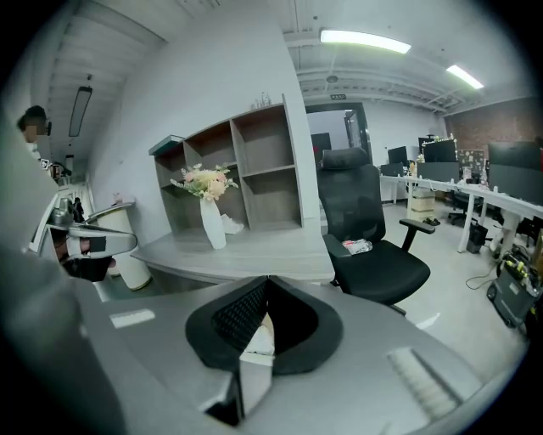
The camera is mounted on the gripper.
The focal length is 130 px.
point x=364, y=111 depth estimate	201.8 cm
point x=321, y=125 depth beyond point x=240, y=287	266.1 cm
point x=348, y=138 range from camera	267.9 cm
